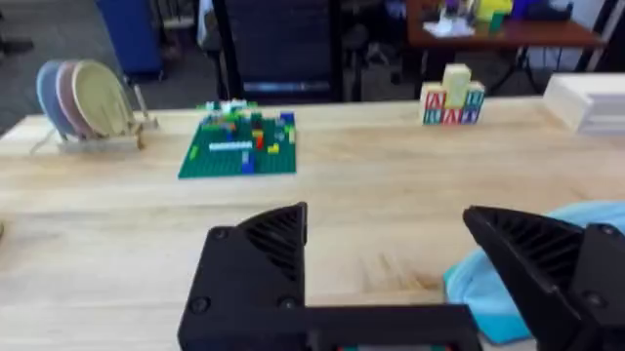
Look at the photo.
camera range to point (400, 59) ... 9.2 feet
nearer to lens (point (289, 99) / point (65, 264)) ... point (65, 264)
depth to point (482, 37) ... 4.4 feet
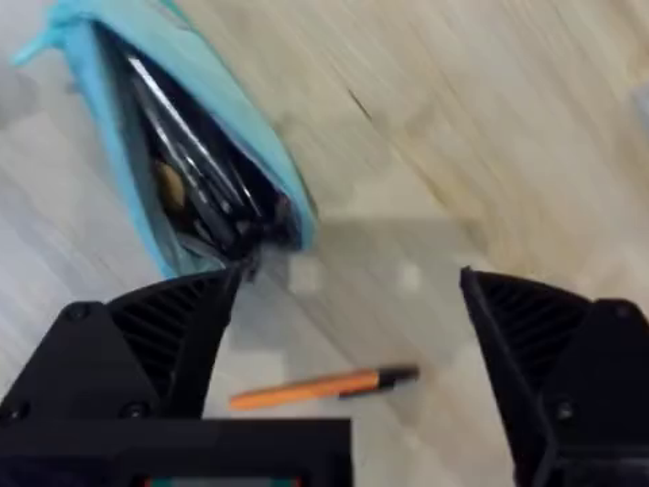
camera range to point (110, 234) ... 1.2 feet
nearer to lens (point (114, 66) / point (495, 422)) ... point (114, 66)
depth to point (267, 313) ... 1.2 feet
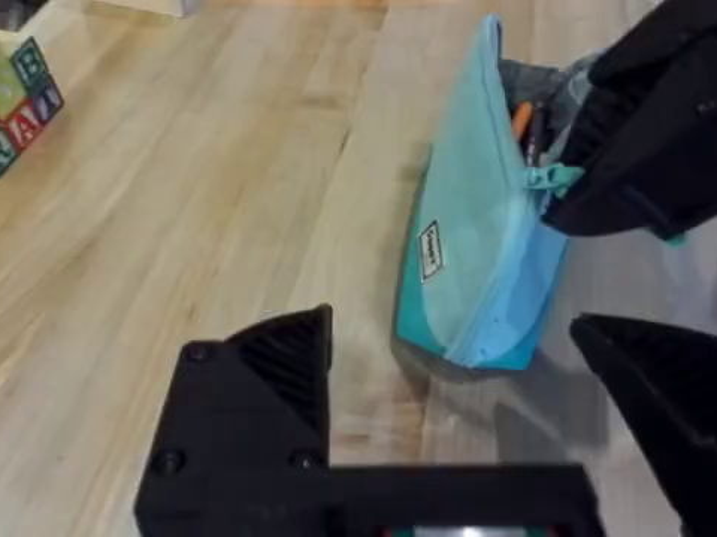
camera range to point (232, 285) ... 1.1 feet
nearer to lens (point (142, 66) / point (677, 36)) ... point (677, 36)
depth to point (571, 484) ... 0.3 feet
